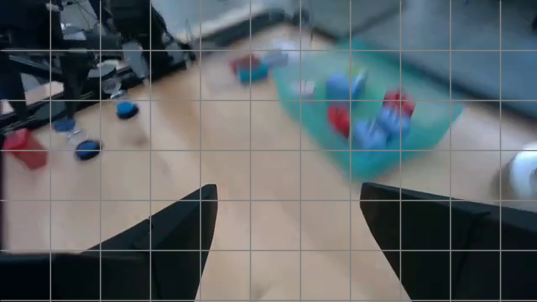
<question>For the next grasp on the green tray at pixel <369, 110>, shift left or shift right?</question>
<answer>right</answer>
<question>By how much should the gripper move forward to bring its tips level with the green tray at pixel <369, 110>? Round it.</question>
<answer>15 inches</answer>
